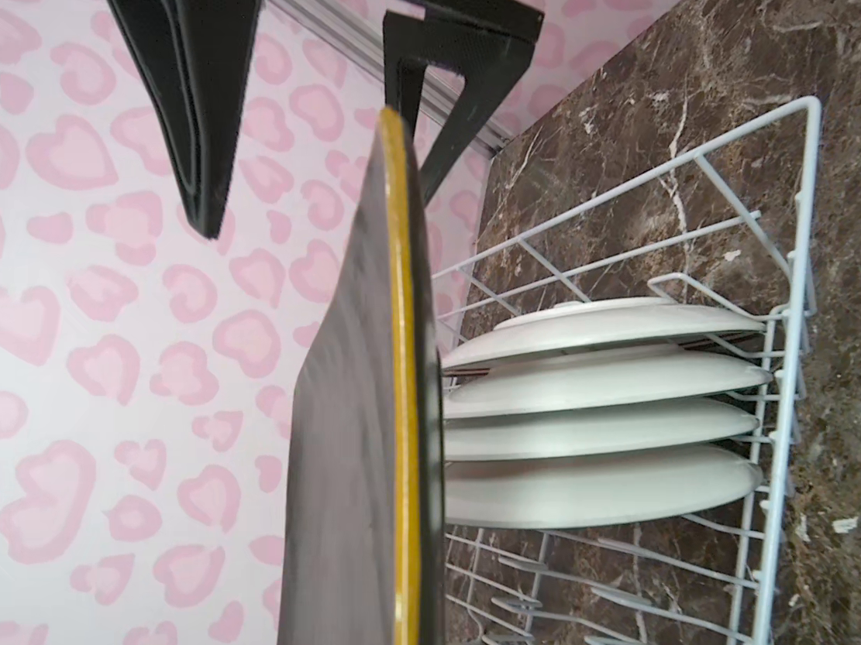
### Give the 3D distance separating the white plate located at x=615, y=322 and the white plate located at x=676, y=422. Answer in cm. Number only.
5.2

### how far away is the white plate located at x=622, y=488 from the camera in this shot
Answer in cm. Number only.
22.4

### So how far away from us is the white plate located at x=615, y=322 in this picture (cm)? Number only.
25.0

